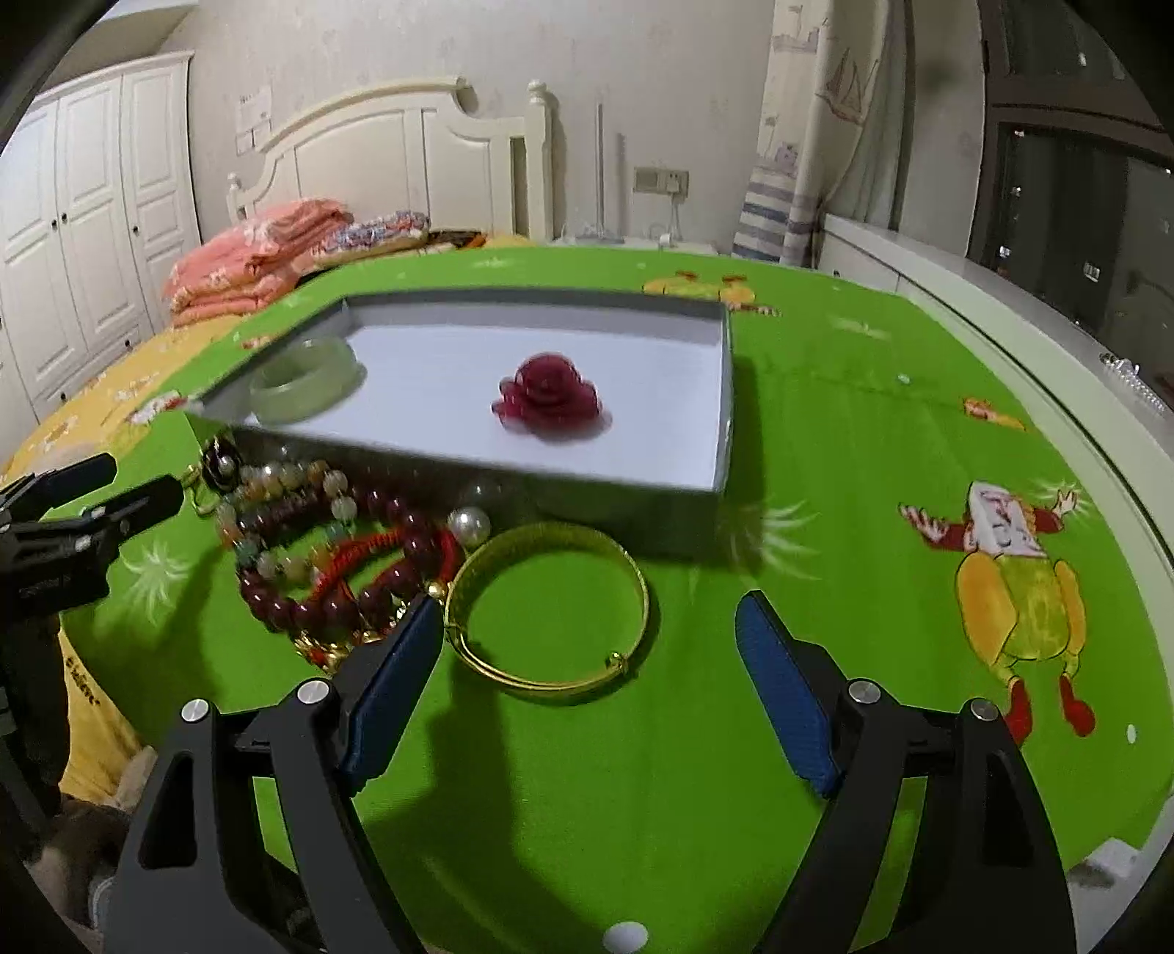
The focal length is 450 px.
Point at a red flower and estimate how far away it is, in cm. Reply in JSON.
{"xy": [548, 395], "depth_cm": 19.1}
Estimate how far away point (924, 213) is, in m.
0.673
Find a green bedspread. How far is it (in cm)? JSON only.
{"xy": [523, 826], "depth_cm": 8.6}
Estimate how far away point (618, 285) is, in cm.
37.8
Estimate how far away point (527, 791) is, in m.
0.093
